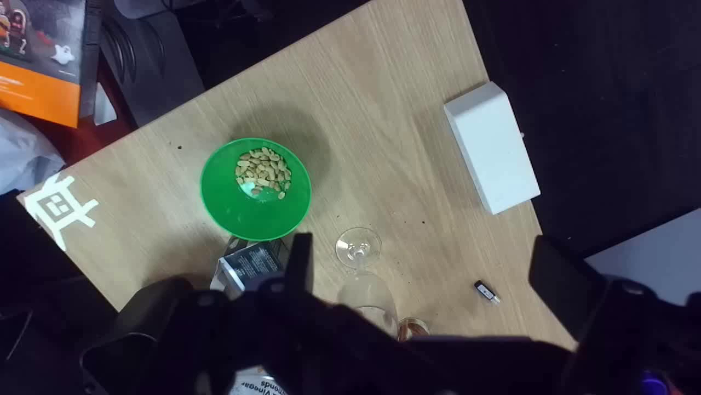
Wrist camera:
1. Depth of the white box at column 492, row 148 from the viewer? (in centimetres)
55 centimeters
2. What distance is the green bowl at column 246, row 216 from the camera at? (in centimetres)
60 centimeters
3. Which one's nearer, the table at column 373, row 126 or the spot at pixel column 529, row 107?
the table at column 373, row 126
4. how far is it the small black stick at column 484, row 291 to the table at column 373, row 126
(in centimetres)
34 centimeters
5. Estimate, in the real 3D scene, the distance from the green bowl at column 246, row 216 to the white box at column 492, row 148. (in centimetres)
37 centimeters
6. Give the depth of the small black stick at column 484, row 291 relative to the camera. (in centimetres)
69 centimeters
